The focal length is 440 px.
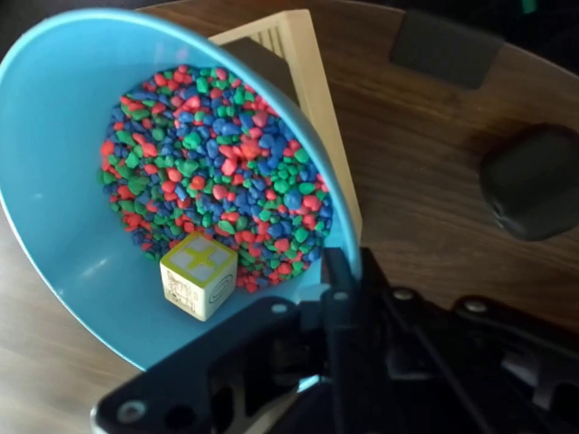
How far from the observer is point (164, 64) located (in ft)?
0.634

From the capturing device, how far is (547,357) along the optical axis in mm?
106

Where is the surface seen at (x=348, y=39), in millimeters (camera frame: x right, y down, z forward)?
(32, -97, 245)

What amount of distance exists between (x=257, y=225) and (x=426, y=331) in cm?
12.3

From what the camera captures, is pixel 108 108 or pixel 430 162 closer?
pixel 108 108

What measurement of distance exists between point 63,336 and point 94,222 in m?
0.233

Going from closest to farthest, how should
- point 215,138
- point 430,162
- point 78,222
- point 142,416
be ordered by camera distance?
1. point 142,416
2. point 215,138
3. point 78,222
4. point 430,162

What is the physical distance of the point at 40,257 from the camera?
212 millimetres

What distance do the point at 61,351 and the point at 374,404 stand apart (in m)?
0.425

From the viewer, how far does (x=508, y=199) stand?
21.9 centimetres

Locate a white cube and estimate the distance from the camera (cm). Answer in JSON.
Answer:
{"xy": [198, 278], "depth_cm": 21.0}

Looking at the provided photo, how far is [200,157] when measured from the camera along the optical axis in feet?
0.692

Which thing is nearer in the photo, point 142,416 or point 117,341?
point 142,416

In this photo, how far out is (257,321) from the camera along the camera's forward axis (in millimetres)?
114

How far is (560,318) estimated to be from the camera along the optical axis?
0.291m

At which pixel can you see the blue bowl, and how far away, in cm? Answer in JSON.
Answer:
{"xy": [55, 151], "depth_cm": 20.5}

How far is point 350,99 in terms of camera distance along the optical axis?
0.848 feet

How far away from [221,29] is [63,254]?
0.501 feet

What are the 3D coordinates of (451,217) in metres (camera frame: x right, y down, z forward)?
(0.099, 0.001, 0.276)
